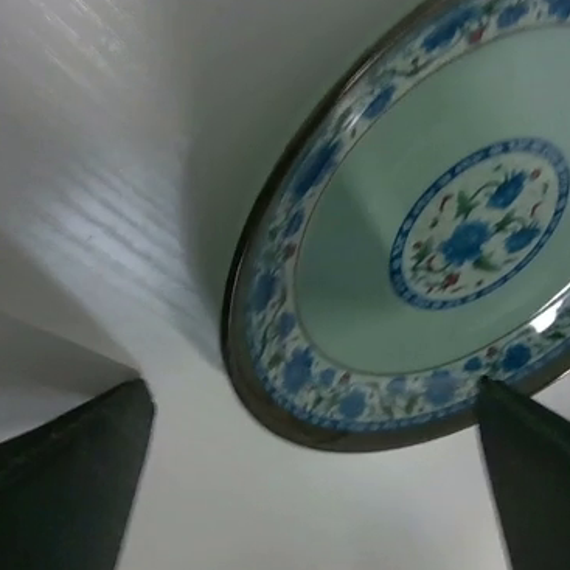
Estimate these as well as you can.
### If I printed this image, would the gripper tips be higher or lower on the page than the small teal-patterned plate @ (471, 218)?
Lower.

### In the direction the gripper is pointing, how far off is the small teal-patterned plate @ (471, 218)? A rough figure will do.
3 cm.

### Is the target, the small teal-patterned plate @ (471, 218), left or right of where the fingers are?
Right.

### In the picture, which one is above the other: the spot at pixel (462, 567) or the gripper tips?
The gripper tips.

